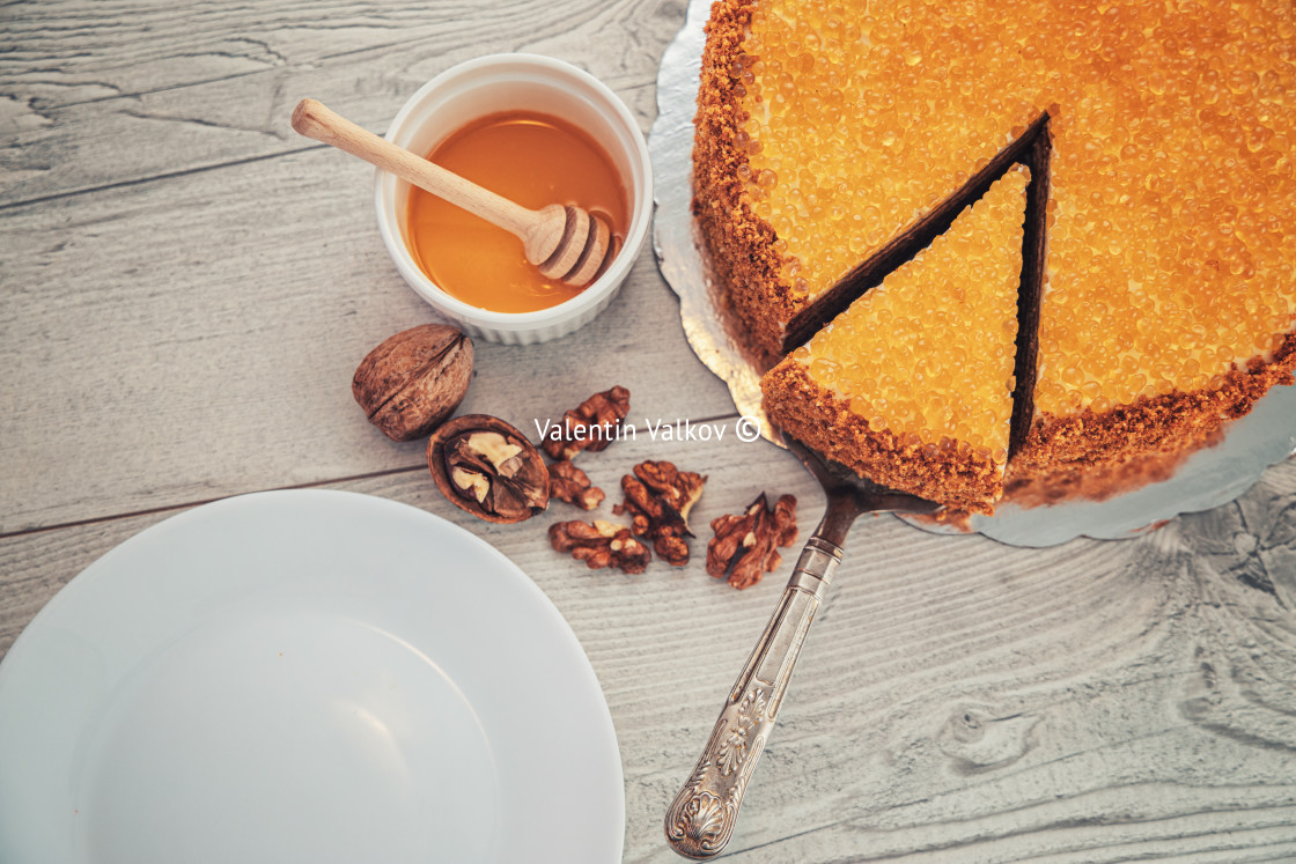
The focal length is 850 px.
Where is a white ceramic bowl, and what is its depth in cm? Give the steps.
Position in the image: (507, 96)
Endpoints: (507, 54), (532, 342)
Apparent size = √((532 − 507)² + (342 − 54)²) = 289 px
Physical size ≈ 9.0 cm
Depth = focal length × physical size ÷ apparent size = 850 × 9.0 ÷ 289 = 26.5 cm
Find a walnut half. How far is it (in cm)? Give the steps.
Position in the image: (488, 469)
Endpoints: (433, 434), (546, 507)
Apparent size = √((546 − 433)² + (507 − 434)²) = 135 px
Physical size ≈ 4.4 cm
Depth = focal length × physical size ÷ apparent size = 850 × 4.4 ÷ 135 = 27.7 cm
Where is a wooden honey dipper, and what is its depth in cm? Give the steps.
Position in the image: (537, 230)
Endpoints: (293, 111), (606, 261)
Apparent size = √((606 − 293)² + (261 − 111)²) = 347 px
Physical size ≈ 10.6 cm
Depth = focal length × physical size ÷ apparent size = 850 × 10.6 ÷ 347 = 26.0 cm
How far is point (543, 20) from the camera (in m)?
0.309
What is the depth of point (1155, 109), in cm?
24.7
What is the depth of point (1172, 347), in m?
0.243
